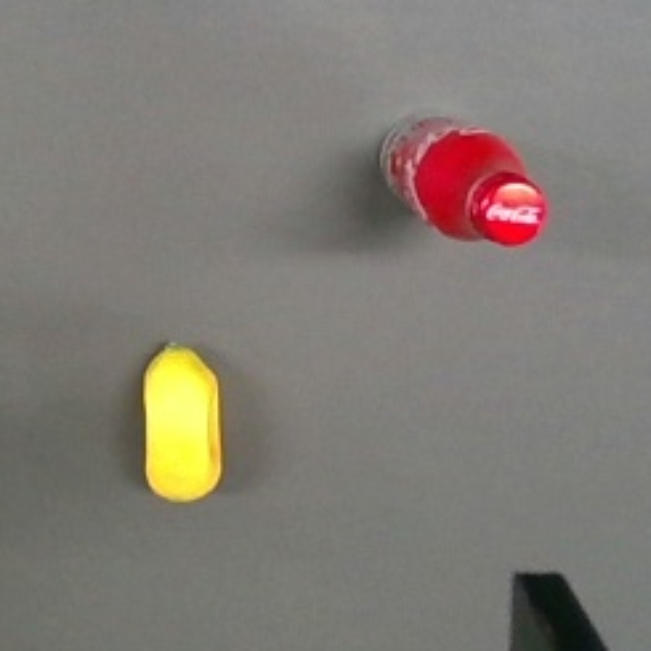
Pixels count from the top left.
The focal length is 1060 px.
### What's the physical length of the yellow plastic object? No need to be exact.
87 mm.

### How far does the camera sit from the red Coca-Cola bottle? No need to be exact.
470 mm.

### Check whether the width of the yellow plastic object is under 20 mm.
No.

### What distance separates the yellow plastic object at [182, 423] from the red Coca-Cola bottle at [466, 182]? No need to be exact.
218 mm.

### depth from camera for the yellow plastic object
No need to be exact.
583 mm.

